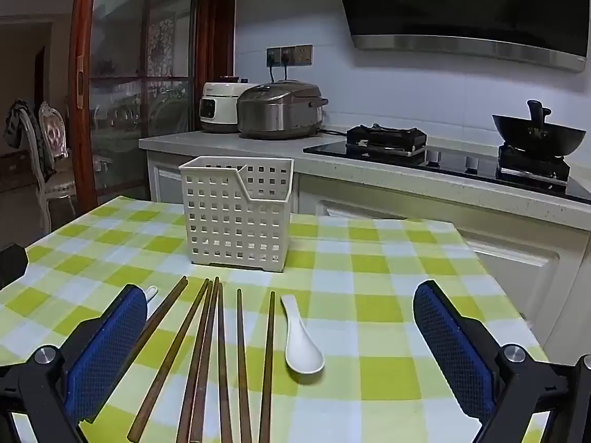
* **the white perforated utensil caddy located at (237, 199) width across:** 14.7 cm.
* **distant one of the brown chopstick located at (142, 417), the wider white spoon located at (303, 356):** The wider white spoon.
